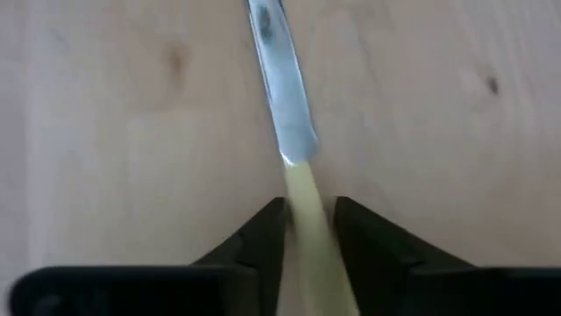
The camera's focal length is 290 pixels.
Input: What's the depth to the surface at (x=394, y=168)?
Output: 10.3 cm from the camera.
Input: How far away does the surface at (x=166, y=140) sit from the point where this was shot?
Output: The surface at (x=166, y=140) sits about 9.7 cm away.
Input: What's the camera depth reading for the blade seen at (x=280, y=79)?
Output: 9.8 cm, roughly.
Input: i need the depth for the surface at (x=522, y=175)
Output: It's roughly 10.0 cm from the lens.
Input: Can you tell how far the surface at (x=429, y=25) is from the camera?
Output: Around 10.5 cm.
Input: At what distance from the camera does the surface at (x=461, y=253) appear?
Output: 10.0 cm or so.
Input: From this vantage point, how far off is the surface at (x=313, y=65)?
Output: I'd estimate 10.1 cm.
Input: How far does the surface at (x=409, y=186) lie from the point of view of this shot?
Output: Maybe 10.2 cm.
